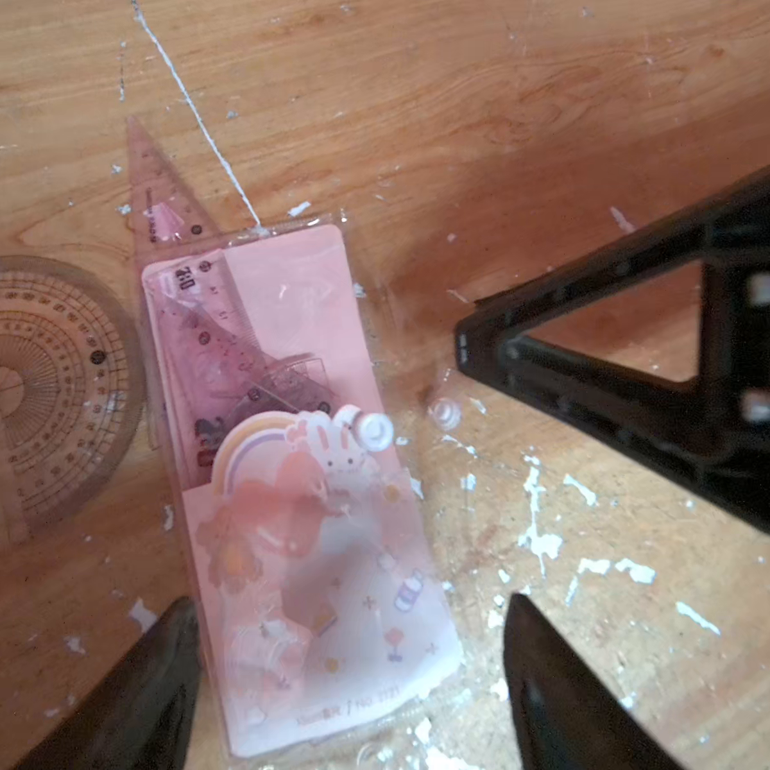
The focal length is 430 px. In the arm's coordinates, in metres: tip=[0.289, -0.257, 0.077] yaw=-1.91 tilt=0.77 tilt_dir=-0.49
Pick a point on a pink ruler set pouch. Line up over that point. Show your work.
Pink ruler set pouch: at (330, 629)
Going straight down, the gripper lands at: (326, 579)
Gap right in the image ≈ 0.001 m
Gap up in the image ≈ -0.015 m
Image right, in the arm's axes = (cos(yaw), sin(yaw)) = (cos(-1.91), sin(-1.91)) = (-0.333, -0.943)
Image up, in the arm's axes = (-sin(yaw), cos(yaw)) = (0.943, -0.333)
Move = gap right * image right + gap up * image up = 0.001 * (-0.333, -0.943) + (-0.015) * (0.943, -0.333) = (-0.014, 0.004) m
New position = tip + move = (0.289, -0.257) + (-0.014, 0.004) = (0.275, -0.253) m
Distance to move = sqrt((-0.014)^2 + 0.004^2) = 0.015 m
Lined up to begin with (within 0.02 m)? 0.015 < 0.02, so yes
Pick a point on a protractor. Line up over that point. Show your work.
Protractor: at (47, 330)
Going straight down, the gripper lands at: (326, 579)
Gap right in the image ≈ -0.105 m
Gap up in the image ≈ 0.082 m
Image right, in the arm's axes = (cos(yaw), sin(yaw)) = (cos(-1.91), sin(-1.91)) = (-0.333, -0.943)
Image up, in the arm's axes = (-sin(yaw), cos(yaw)) = (0.943, -0.333)
Move = gap right * image right + gap up * image up = -0.105 * (-0.333, -0.943) + 0.082 * (0.943, -0.333) = (0.112, 0.072) m
New position = tip + move = (0.289, -0.257) + (0.112, 0.072) = (0.401, -0.185) m
Distance to move = sqrt(0.112^2 + 0.072^2) = 0.133 m
Lined up to begin with (within 0.02 m)? 0.133 >= 0.02, so no
